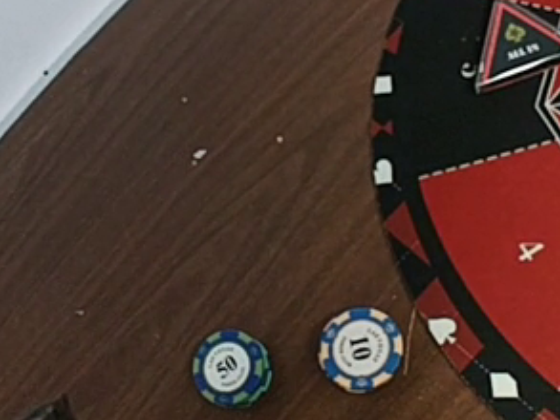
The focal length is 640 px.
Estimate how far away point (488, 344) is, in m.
0.29
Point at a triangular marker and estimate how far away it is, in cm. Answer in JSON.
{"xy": [522, 46], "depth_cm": 36.6}
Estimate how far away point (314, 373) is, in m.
0.31
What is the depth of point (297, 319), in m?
0.33
